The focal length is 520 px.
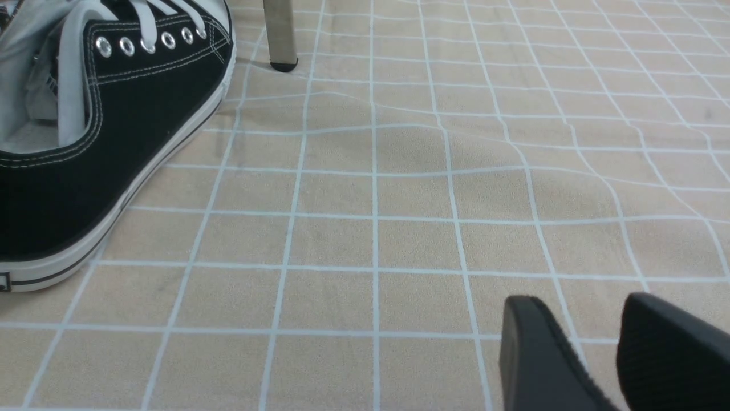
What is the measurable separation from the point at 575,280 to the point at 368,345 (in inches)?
4.84

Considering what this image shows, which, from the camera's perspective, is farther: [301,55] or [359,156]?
[301,55]

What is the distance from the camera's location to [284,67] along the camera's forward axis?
1.388ft

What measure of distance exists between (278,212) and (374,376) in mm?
119

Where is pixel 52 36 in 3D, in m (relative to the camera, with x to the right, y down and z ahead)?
(-0.164, -0.090, 0.262)

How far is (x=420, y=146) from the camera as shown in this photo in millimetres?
358

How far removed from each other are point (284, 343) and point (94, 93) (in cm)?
15.7

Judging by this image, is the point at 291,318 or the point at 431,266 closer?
the point at 291,318

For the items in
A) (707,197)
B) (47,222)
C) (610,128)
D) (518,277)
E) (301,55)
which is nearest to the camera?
(47,222)

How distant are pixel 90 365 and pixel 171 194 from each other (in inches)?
4.45

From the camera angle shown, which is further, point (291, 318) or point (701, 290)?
point (701, 290)

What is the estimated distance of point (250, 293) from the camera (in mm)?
265

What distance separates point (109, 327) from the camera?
0.807 ft

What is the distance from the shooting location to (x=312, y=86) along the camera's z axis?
0.408m

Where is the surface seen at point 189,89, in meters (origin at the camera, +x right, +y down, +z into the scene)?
(-0.119, -0.080, 0.330)

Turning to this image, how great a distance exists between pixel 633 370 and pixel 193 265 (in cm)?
22.5

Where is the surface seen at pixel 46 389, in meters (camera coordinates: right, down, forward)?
(-0.142, 0.075, 0.223)

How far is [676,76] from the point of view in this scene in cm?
46.8

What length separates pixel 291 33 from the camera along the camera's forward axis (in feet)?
1.325

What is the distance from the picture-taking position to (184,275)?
271mm

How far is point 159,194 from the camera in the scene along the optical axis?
31.2 cm

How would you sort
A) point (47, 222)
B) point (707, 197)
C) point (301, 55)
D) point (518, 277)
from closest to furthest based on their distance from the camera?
point (47, 222) → point (518, 277) → point (707, 197) → point (301, 55)

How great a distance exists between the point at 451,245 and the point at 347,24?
290 mm
